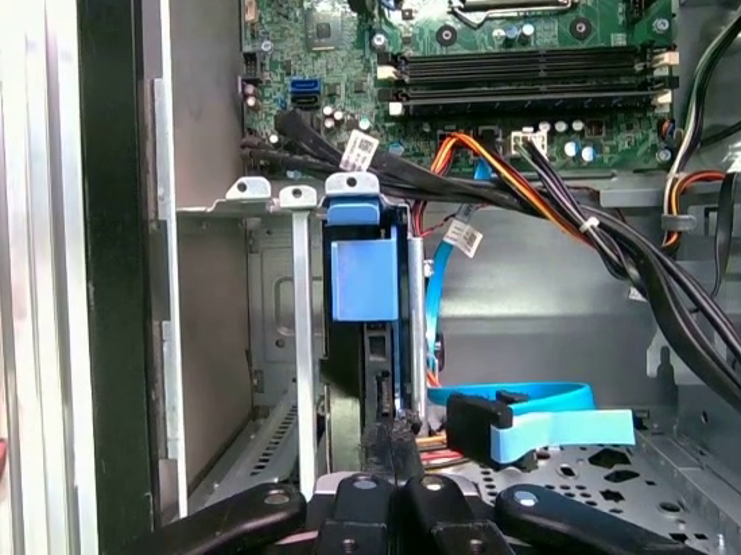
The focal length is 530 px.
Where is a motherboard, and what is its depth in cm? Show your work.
Location: (407, 26)
Opposite edges: (243, 39), (674, 39)
Span in pixels = 674 - 243 = 431 px
True span ~ 24.5 cm
Distance = focal length * true span / span in pixels = 530 * 24.5 / 431 = 30.1 cm
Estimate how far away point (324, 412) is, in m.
0.181
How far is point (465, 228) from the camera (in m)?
0.272
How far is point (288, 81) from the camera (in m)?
0.314
